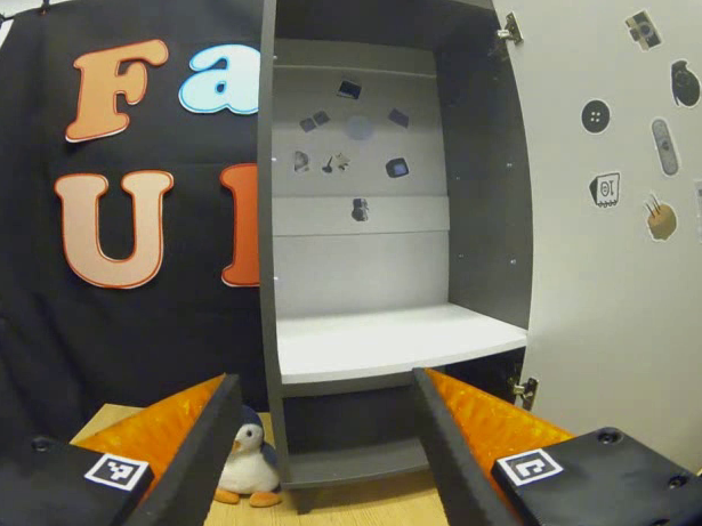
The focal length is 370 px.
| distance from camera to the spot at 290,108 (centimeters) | 61.7 |
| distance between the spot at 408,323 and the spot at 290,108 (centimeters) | 48.5 |
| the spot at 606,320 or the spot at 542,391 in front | spot at 606,320 |
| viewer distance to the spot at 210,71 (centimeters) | 72.9 |
